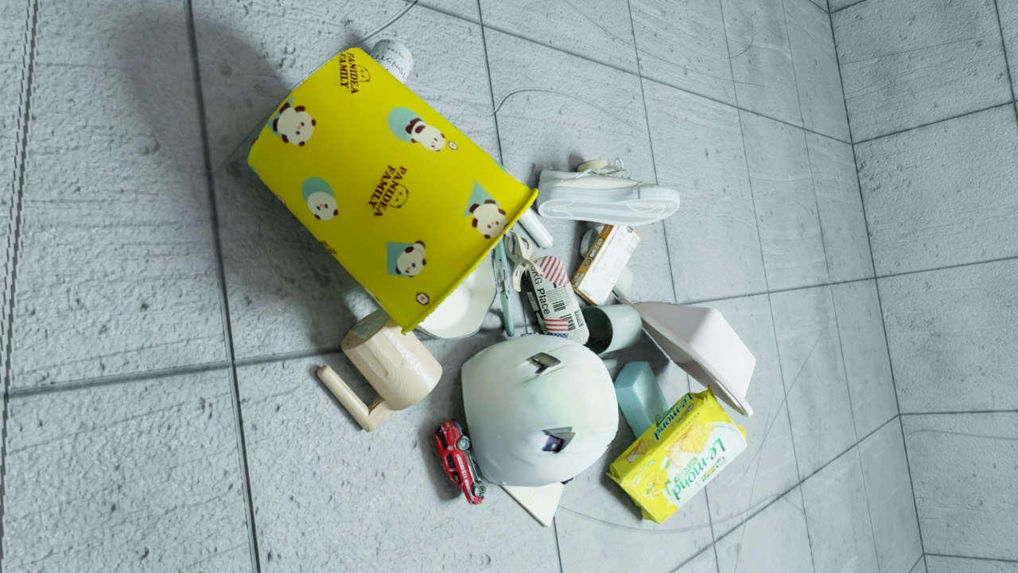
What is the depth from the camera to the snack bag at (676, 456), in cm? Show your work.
Edges: (630, 497), (726, 412)
Actual span across the view ≈ 22.7 cm
Span in the image = √((726 − 630)² + (497 − 412)²) = 128 px
Focal length ≈ 730 px
Depth = focal length × actual span ÷ span in the image = 730 × 22.7 ÷ 128 = 129.5 cm
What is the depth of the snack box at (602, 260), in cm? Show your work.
Edges: (627, 226), (585, 301)
Actual span across the view ≈ 15.2 cm
Span in the image = √((627 − 585)² + (301 − 226)²) = 86 px
Depth = focal length × actual span ÷ span in the image = 730 × 15.2 ÷ 86 = 129.0 cm
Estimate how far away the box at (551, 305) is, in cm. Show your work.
Edges: (544, 256), (582, 344)
Actual span across the view ≈ 15.4 cm
Span in the image = √((582 − 544)² + (344 − 256)²) = 96 px
Depth = focal length × actual span ÷ span in the image = 730 × 15.4 ÷ 96 = 117.1 cm
